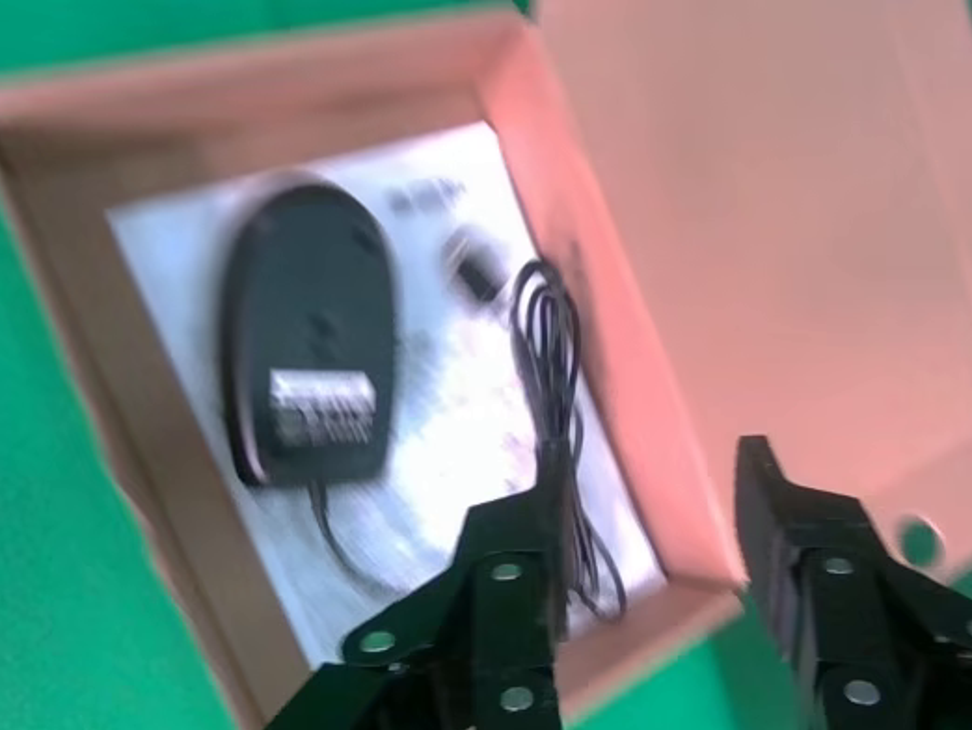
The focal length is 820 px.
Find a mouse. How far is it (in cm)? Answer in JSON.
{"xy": [306, 332], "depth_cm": 29.3}
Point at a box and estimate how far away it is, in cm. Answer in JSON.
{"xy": [133, 371], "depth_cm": 27.9}
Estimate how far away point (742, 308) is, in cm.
33.4
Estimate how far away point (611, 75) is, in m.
0.31
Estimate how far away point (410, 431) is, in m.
0.33
